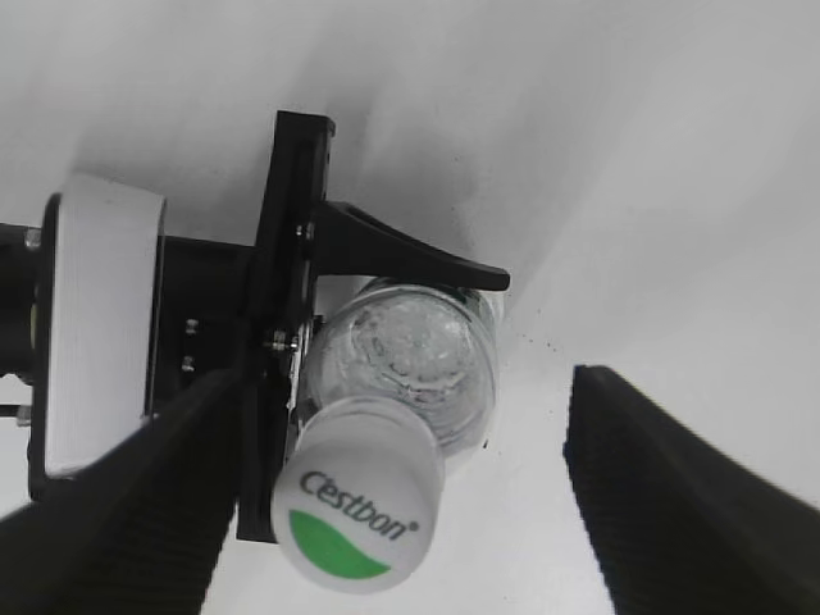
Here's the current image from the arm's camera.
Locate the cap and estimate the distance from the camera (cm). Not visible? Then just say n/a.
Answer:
[358, 510], 11.9 cm
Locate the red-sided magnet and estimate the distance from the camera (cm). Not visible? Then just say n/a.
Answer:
n/a
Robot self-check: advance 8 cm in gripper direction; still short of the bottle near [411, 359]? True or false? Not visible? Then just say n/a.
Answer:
False
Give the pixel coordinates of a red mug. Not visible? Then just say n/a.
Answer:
n/a
